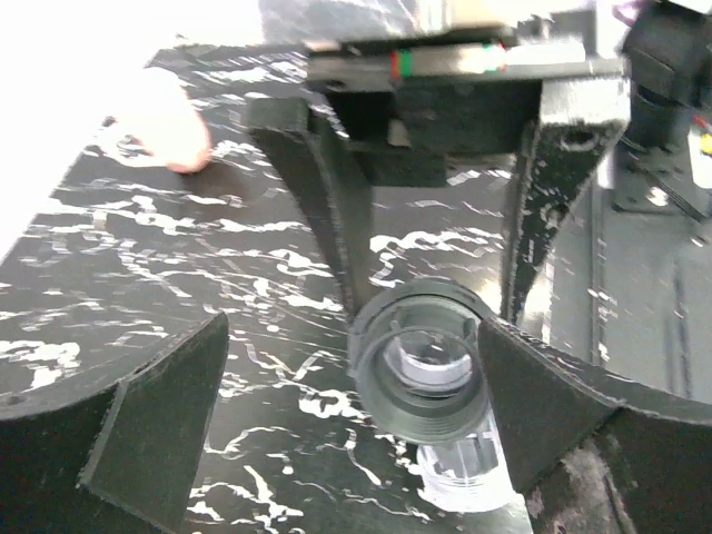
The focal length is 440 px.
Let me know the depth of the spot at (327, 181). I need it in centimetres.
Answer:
14.9
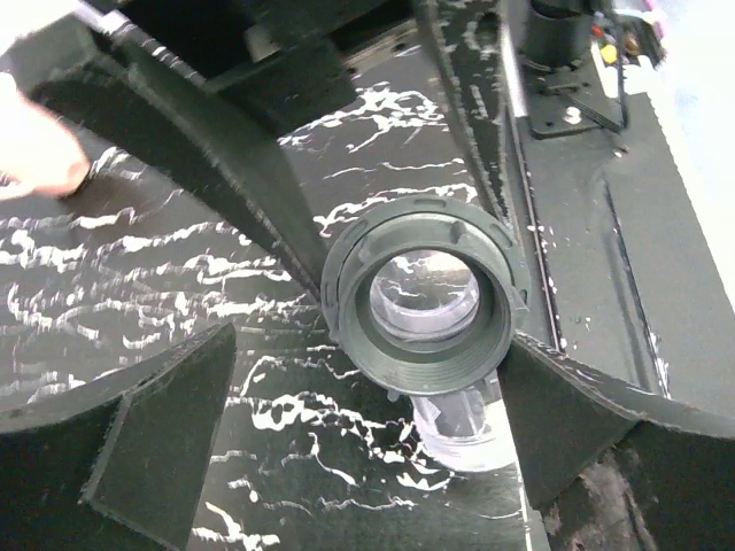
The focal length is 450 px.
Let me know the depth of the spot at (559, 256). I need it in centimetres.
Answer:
36.1
